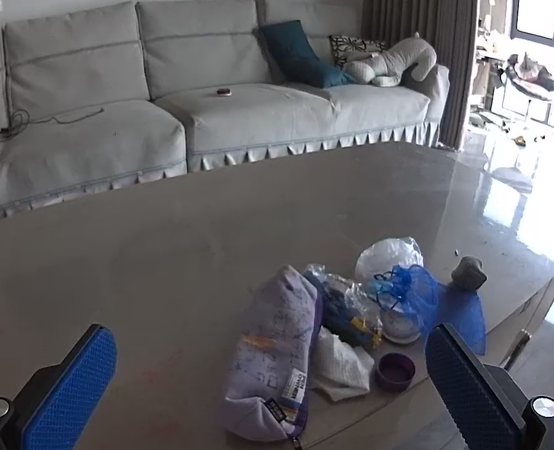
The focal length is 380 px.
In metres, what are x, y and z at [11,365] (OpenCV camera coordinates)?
(-0.338, 0.180, 0.372)

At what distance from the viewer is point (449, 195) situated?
0.830m

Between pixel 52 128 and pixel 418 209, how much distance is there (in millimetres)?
1380

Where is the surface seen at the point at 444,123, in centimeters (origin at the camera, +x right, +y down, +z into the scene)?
(115.5, -69.7, 237.3)

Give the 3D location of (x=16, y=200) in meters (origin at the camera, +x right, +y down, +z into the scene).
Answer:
(-0.945, -0.092, 1.140)

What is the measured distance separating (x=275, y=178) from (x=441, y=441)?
0.725m

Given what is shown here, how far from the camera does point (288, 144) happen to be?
65.77 inches

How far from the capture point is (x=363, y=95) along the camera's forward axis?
6.130ft

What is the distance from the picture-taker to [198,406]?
364mm

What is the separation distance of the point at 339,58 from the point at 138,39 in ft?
4.059

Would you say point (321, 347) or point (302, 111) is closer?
point (321, 347)

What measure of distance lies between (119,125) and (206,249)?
96.9cm

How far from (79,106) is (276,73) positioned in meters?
1.129

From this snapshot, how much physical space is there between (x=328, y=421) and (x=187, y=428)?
0.144m

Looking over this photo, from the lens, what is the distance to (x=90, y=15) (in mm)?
1594

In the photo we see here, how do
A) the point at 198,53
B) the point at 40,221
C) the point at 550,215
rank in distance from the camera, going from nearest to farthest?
the point at 40,221 < the point at 550,215 < the point at 198,53

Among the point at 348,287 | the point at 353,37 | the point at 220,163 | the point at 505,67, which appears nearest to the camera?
the point at 348,287

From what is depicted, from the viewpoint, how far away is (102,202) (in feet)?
2.497

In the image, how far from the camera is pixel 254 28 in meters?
2.052

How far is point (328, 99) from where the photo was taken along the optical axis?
1.758 meters

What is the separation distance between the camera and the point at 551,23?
2770mm

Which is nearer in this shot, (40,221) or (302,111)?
(40,221)

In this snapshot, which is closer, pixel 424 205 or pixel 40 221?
pixel 40 221
